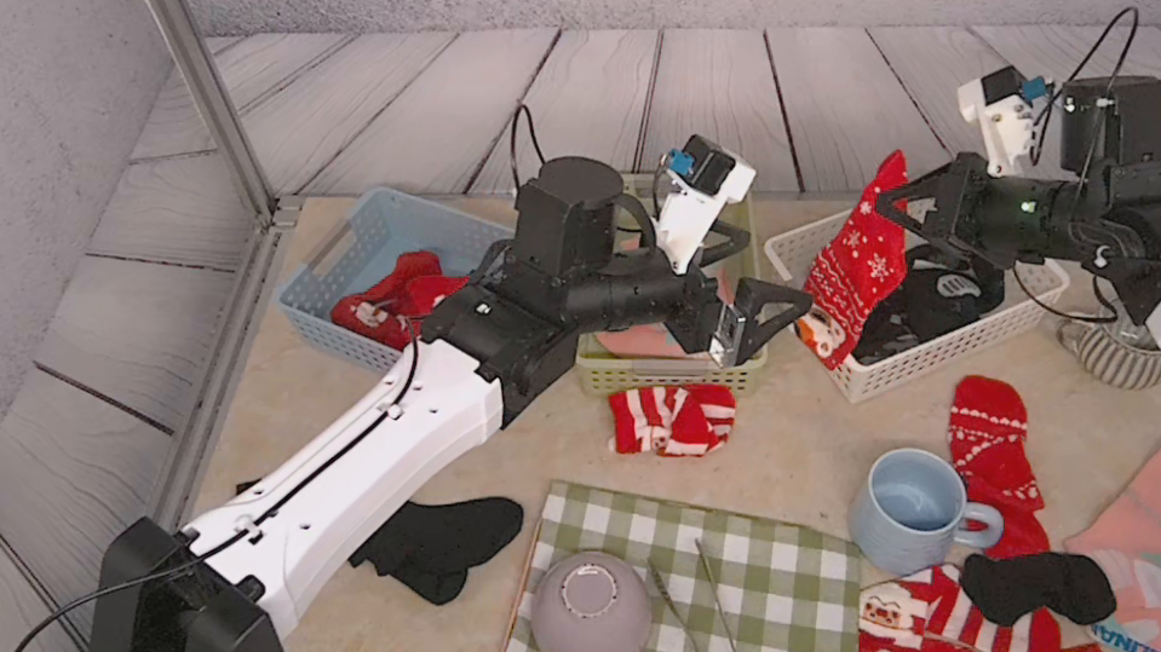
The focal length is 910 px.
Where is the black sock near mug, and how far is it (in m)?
(1079, 586), 0.858 m
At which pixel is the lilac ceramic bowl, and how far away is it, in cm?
(592, 609), 81.0 cm
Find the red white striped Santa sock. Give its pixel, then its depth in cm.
(1006, 588), 87.6 cm
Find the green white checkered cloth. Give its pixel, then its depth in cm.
(751, 651), 85.0 cm
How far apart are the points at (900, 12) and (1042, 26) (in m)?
0.173
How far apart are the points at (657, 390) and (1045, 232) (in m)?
0.478
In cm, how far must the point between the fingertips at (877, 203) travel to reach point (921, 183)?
4.8
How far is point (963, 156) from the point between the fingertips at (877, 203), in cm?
10.7
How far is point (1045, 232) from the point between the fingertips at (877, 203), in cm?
15.5
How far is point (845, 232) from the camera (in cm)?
79.6
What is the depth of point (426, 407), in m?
0.521
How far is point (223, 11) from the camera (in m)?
1.055
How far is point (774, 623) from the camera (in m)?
0.866
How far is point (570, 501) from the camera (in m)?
0.934
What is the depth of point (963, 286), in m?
1.072
